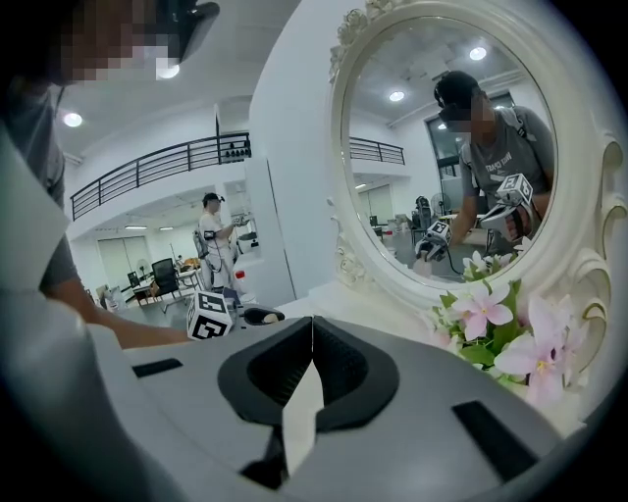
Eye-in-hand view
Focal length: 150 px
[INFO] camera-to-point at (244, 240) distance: 2.7 metres
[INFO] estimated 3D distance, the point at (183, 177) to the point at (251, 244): 2.3 metres
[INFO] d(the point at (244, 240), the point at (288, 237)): 1.8 metres
